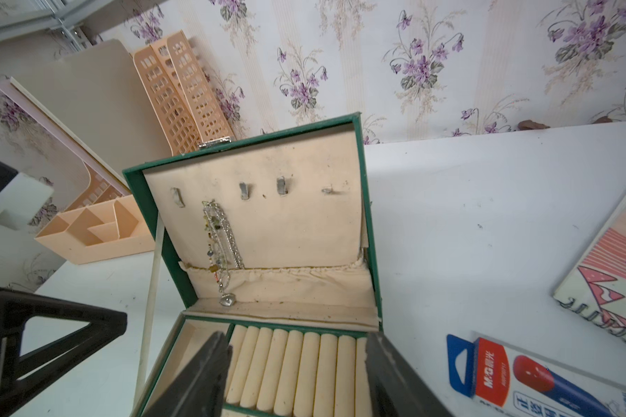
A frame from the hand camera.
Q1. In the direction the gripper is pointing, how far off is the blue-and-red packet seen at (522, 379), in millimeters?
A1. 53mm

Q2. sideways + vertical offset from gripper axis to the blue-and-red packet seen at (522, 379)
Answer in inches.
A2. right by 7.3in / down by 4.5in

